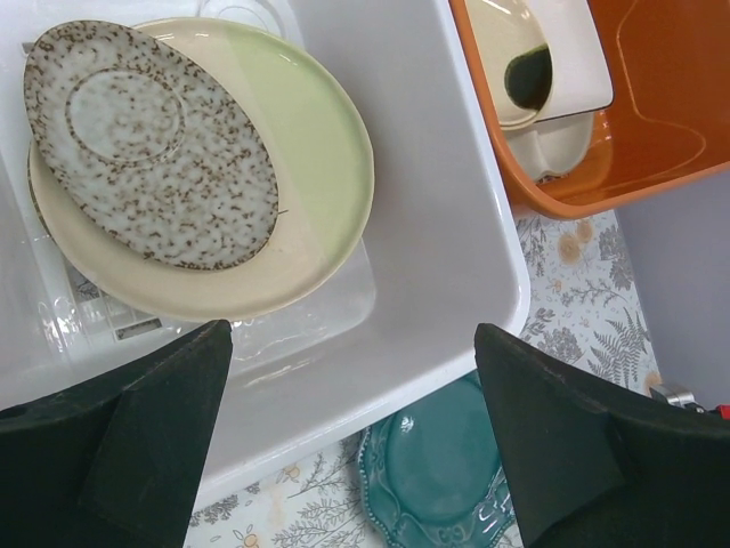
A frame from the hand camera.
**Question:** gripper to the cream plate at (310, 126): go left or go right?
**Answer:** The cream plate at (310, 126)? left.

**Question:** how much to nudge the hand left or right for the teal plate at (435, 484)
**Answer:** About 8 centimeters to the right, I think.

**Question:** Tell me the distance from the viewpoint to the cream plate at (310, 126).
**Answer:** Around 31 centimeters.

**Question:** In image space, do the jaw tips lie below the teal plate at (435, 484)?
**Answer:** No.

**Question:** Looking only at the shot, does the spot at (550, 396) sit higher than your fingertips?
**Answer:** No.

